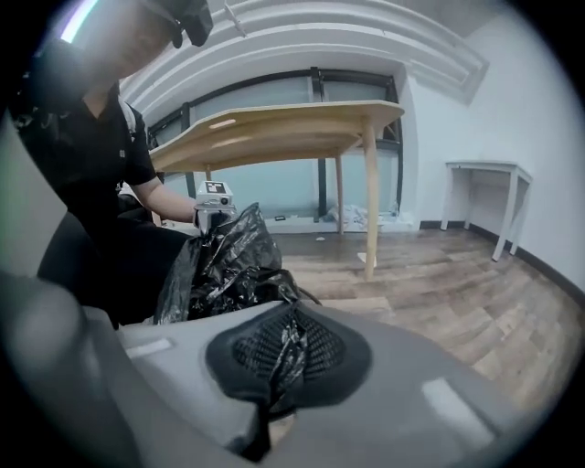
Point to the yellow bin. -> There isn't a yellow bin in this view.
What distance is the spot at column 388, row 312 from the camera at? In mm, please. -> 435 millimetres
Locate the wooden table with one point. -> column 273, row 127
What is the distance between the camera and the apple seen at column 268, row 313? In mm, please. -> I don't see an apple.
